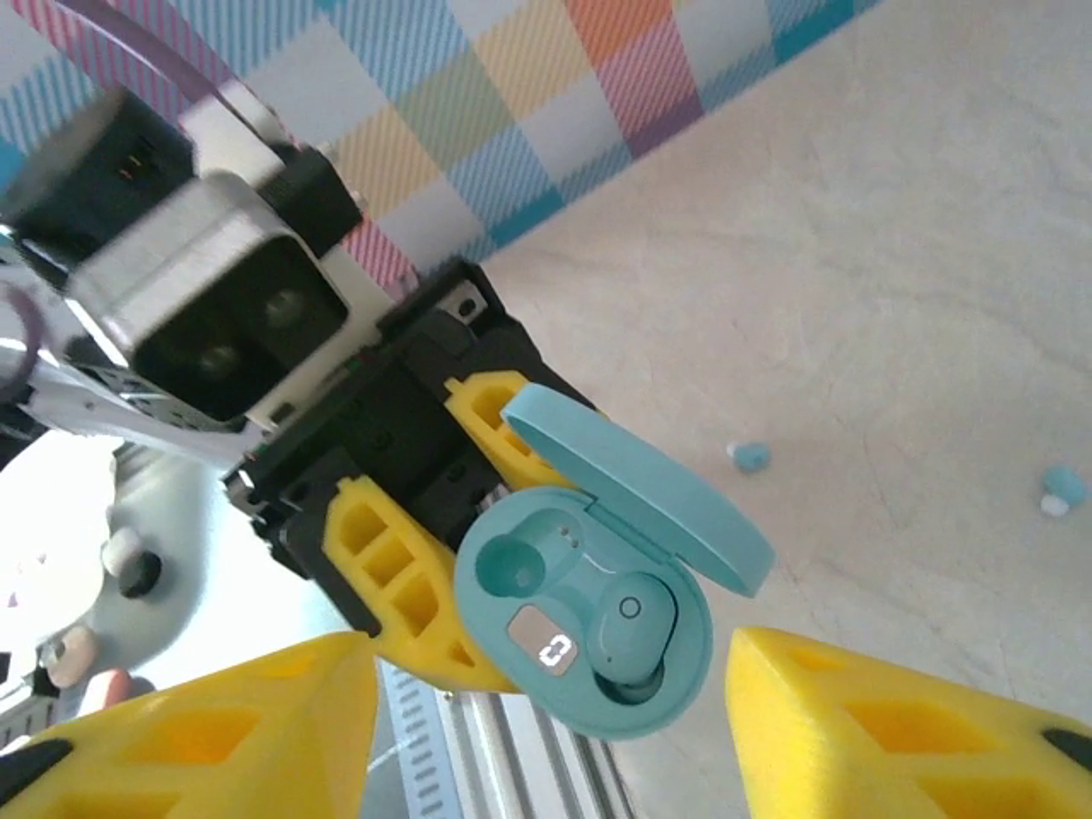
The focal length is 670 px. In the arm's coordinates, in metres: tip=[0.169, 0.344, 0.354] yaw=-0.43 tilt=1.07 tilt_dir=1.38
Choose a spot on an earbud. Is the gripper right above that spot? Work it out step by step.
Earbud: pixel (635, 615)
Where the gripper would land: (639, 708)
Error right in the image: about 0.003 m
Error up in the image: about 0.016 m
Image right, in the arm's axes = (cos(yaw), sin(yaw)) = (cos(-0.43), sin(-0.43)) = (0.909, -0.417)
Image up, in the arm's axes = (-sin(yaw), cos(yaw)) = (0.417, 0.909)
Move = error right * image right + error up * image up = 0.003 * (0.909, -0.417) + 0.016 * (0.417, 0.909) = (0.009, 0.013) m
New position = tip + move = (0.169, 0.344) + (0.009, 0.013) = (0.178, 0.357) m
Distance to move = sqrt(0.009^2 + 0.013^2) = 0.016 m
Lined up (within 0.02 m)? 0.016 < 0.02, so yes
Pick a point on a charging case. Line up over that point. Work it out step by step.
Charging case: pixel (543, 553)
Where the gripper would land: (639, 708)
Error right in the image: about -0.019 m
Error up in the image: about 0.033 m
Image right, in the arm's axes = (cos(yaw), sin(yaw)) = (cos(-0.43), sin(-0.43)) = (0.909, -0.417)
Image up, in the arm's axes = (-sin(yaw), cos(yaw)) = (0.417, 0.909)
Move = error right * image right + error up * image up = -0.019 * (0.909, -0.417) + 0.033 * (0.417, 0.909) = (-0.004, 0.038) m
New position = tip + move = (0.169, 0.344) + (-0.004, 0.038) = (0.165, 0.382) m
Distance to move = sqrt((-0.004)^2 + 0.038^2) = 0.038 m
Already lined up (within 0.02 m)? 0.038 >= 0.02, so no
